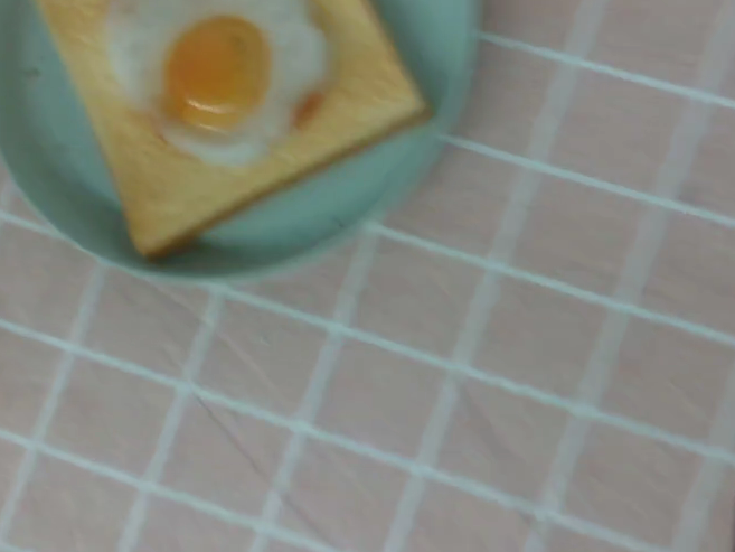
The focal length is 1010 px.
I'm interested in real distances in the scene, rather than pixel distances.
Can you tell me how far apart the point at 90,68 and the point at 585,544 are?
0.257 m

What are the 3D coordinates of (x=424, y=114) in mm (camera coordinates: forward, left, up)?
(370, -21, 58)

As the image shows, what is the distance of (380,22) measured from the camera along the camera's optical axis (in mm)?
380

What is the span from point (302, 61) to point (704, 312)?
0.557ft

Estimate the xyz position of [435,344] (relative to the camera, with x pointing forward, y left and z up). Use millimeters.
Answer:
(374, -25, -25)

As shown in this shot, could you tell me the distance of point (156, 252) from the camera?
390mm

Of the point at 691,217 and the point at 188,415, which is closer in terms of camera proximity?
the point at 691,217

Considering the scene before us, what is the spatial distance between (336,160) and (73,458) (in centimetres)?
15.6

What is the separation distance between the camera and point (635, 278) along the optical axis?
0.360m

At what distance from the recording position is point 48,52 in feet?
1.374

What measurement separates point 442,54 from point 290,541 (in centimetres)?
18.9

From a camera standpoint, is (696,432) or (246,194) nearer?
(696,432)

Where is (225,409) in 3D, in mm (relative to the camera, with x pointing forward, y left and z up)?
(391, 54, -51)

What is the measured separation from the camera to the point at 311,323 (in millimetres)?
387

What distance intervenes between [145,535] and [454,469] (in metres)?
0.123

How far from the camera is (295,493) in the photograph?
0.381 metres

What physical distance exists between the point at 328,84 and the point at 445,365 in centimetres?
11.1

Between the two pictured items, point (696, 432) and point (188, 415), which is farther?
point (188, 415)

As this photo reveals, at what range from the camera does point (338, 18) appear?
375 mm

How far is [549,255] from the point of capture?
0.368 m

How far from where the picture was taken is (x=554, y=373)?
1.192 ft
